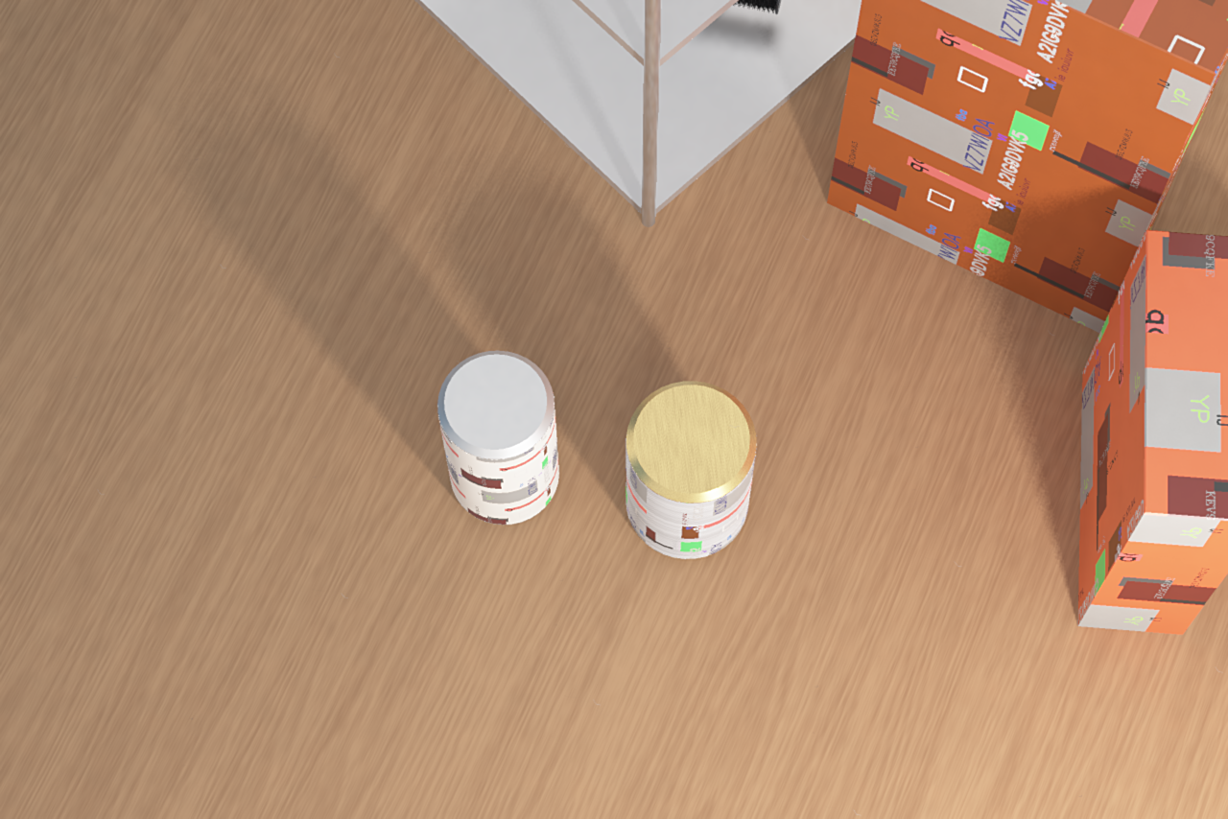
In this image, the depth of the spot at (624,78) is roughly 5.3 ft.
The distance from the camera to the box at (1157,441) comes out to 4.3 ft.
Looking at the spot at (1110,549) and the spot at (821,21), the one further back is the spot at (821,21).
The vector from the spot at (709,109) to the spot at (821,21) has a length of 0.3 ft.
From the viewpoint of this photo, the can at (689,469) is 4.6 ft away.
